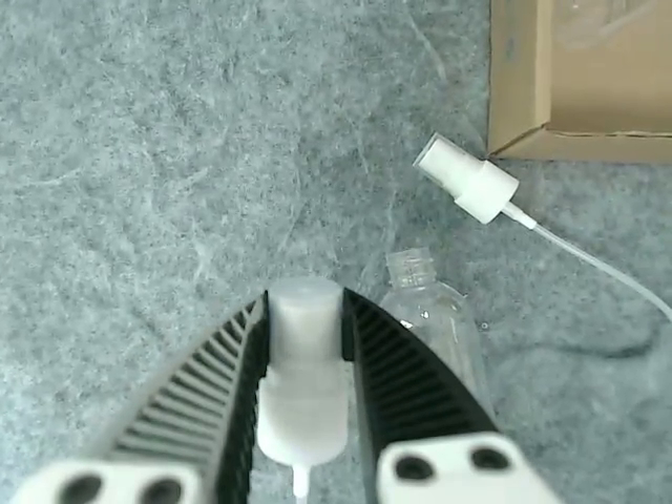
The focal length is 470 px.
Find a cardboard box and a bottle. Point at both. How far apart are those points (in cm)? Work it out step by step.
Cardboard box: pixel (595, 102), depth ≈ 22.0 cm
Bottle: pixel (427, 307), depth ≈ 21.4 cm
Gap in the image plane ≈ 12.3 cm
Depth gap = 22.0 - 21.4 = 0.6 cm
Distance = √(gap in the image plane² + depth gap²) = √(12.3² + 0.6²) = 12.3 cm
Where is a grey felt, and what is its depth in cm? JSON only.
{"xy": [202, 151], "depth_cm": 22.0}
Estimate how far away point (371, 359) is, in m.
0.11
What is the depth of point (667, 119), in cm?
21.9
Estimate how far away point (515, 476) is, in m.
0.07
